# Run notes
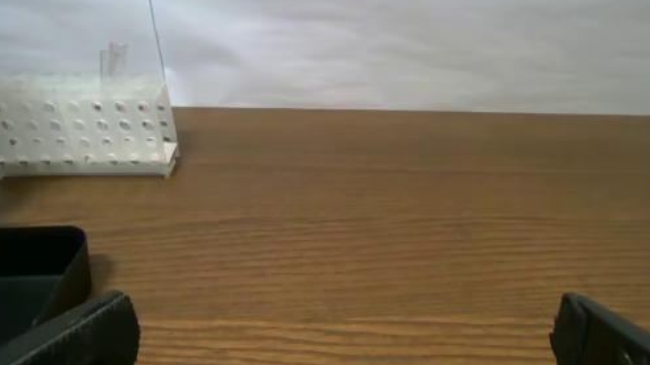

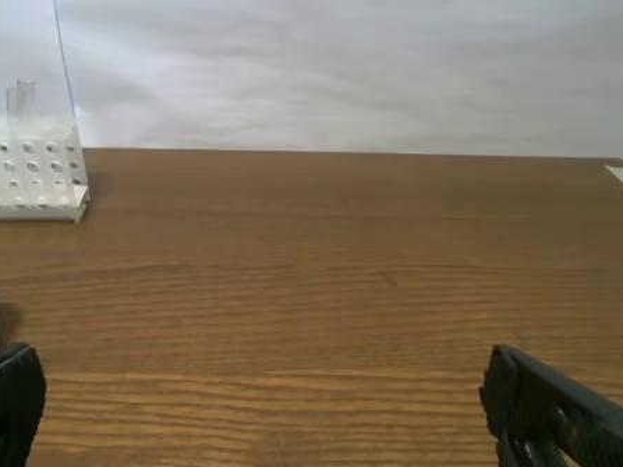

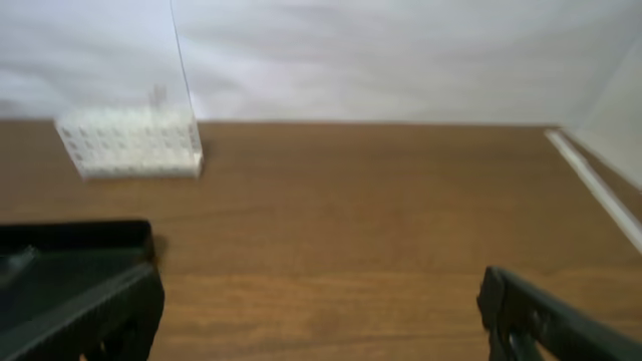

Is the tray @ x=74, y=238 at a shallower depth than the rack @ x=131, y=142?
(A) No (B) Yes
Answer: (B) Yes
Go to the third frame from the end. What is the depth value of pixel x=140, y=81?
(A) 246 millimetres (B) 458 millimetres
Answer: (B) 458 millimetres
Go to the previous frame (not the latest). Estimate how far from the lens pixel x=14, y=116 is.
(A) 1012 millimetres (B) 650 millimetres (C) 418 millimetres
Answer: (C) 418 millimetres
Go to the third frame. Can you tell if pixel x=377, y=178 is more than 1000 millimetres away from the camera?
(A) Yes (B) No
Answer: (B) No
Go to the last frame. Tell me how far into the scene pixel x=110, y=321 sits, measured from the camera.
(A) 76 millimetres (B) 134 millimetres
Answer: (A) 76 millimetres
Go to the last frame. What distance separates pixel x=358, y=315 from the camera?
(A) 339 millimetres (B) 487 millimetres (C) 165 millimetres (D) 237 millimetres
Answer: (A) 339 millimetres
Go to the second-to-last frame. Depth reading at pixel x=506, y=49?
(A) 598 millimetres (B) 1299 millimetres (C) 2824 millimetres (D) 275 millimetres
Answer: (A) 598 millimetres
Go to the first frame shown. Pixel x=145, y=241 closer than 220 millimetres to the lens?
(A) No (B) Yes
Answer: (A) No
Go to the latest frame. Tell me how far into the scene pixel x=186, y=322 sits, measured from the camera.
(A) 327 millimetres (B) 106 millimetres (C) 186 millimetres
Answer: (A) 327 millimetres
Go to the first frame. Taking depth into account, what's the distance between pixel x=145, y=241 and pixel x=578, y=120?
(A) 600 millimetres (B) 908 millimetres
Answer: (A) 600 millimetres
